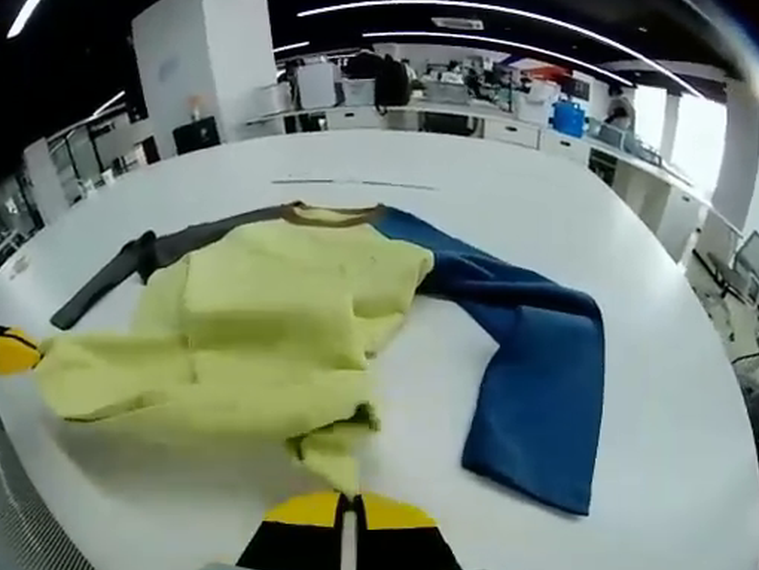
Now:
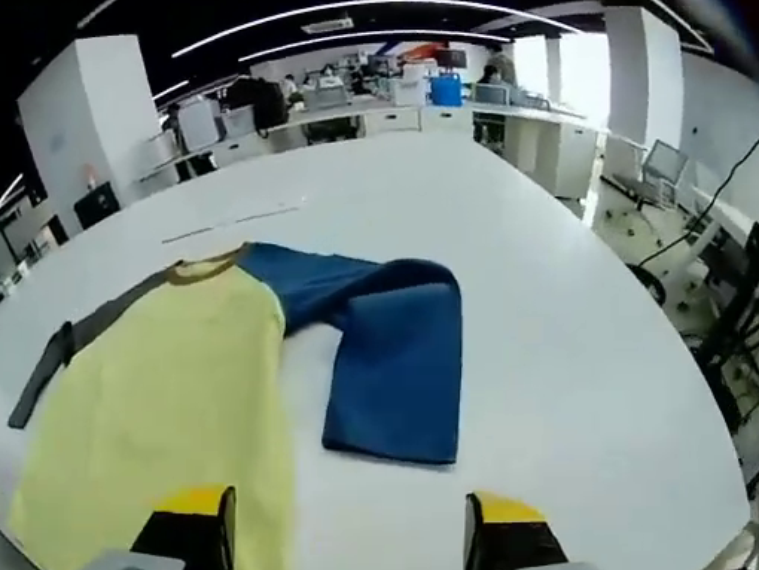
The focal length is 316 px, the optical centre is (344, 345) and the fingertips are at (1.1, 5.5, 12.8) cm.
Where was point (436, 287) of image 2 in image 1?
[587, 323]
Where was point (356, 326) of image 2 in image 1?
[518, 337]
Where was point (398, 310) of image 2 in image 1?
[556, 334]
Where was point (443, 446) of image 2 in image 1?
[578, 495]
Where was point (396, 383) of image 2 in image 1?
[546, 412]
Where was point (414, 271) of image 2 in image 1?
[570, 297]
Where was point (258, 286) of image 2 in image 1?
[394, 250]
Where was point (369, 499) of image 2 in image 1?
[500, 537]
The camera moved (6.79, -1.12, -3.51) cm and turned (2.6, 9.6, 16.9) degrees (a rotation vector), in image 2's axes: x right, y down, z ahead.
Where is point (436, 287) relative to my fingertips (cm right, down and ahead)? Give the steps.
Match in image 1: (587, 323)
Lens distortion: too large to triangulate
Depth ~ 27.4 cm
Right of the camera ~ 8.4 cm
Down from the camera ~ -5.2 cm
From the fingertips = (right, down, depth) - fingertips = (8.4, -5.2, 27.4) - (1.1, 5.5, 12.8) = (7.3, -10.7, 14.6) cm
Is that point where the fingertips would close? no
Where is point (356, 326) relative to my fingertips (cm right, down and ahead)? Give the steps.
Match in image 1: (518, 337)
Lens distortion: too large to triangulate
Depth ~ 25.6 cm
Right of the camera = (x - centre x) * depth / focal length = (356 - 344) * 25.6 / 316 = 1.0 cm
Down from the camera = (y - centre y) * depth / focal length = (326 - 345) * 25.6 / 316 = -1.5 cm
From the fingertips = (right, down, depth) - fingertips = (1.0, -1.5, 25.6) - (1.1, 5.5, 12.8) = (-0.1, -7.0, 12.8) cm
Is that point where the fingertips would close? no
